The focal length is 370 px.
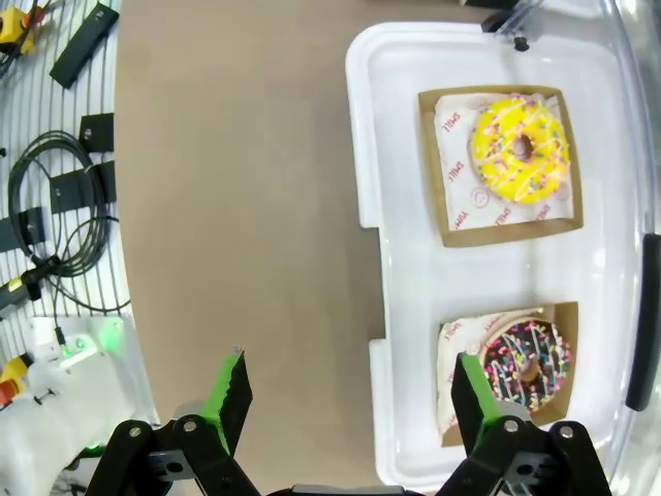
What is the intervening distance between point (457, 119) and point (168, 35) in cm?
29.7

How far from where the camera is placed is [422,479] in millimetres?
334

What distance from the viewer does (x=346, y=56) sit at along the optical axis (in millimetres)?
308

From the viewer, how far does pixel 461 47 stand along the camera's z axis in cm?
28.3

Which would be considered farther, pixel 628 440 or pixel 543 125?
pixel 628 440

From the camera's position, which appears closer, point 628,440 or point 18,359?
point 628,440

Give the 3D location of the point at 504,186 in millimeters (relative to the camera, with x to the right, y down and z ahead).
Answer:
(145, -58, 285)

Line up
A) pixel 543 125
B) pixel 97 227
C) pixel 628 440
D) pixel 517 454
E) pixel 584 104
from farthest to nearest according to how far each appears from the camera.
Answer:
pixel 97 227
pixel 628 440
pixel 584 104
pixel 543 125
pixel 517 454

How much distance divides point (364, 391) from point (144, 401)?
0.384 m

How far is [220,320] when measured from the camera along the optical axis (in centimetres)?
34.4

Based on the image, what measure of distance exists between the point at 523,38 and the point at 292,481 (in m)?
0.495

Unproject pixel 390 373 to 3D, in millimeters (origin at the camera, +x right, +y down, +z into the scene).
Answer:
(54, 105, 320)

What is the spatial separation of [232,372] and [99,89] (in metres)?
0.557

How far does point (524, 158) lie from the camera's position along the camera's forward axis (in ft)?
0.914

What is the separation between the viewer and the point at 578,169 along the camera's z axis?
0.920ft

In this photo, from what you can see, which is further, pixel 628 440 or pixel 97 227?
pixel 97 227

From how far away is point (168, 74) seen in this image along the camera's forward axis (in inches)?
12.47

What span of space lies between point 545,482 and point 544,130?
286 millimetres

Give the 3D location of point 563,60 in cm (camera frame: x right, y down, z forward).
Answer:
(23.4, -19.7, 28.7)

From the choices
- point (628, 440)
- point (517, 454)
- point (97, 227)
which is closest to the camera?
point (517, 454)

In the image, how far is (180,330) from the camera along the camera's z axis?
1.140 feet

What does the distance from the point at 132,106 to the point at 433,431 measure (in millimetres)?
446

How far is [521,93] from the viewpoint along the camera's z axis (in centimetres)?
27.8
